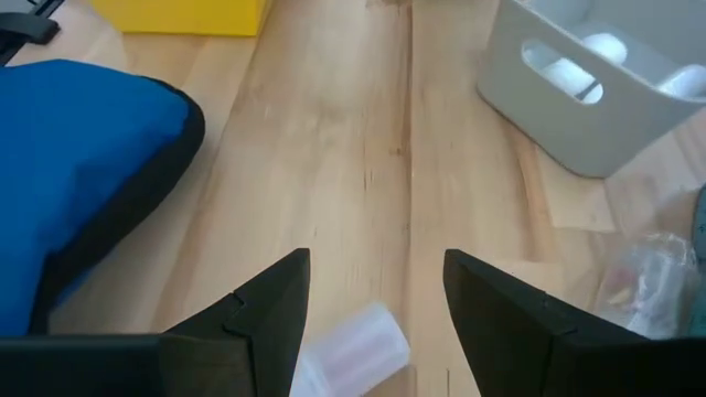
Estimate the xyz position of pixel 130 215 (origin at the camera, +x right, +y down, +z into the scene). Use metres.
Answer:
(-0.114, 0.008, 0.186)

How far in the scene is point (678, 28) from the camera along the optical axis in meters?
0.299

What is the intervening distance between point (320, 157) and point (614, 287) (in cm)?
18.9

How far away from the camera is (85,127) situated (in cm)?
18.1

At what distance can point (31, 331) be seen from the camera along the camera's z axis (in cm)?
13.7

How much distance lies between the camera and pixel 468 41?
1.074ft

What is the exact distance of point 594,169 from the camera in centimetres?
24.2

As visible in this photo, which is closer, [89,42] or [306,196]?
[306,196]

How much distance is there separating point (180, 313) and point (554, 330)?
0.606 ft

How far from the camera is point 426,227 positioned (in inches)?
8.88

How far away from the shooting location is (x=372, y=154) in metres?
0.253

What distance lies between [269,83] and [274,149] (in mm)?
68

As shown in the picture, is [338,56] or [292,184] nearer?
[292,184]

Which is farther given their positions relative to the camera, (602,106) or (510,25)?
(510,25)

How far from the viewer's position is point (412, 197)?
236 mm

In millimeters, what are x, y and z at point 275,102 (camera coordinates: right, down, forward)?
(-58, -76, 276)

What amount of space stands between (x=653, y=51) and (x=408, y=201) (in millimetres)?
280

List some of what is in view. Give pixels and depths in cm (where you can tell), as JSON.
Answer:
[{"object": "pale pink roll", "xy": [355, 347], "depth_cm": 16.1}, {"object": "clear plastic packet", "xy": [651, 280]}]
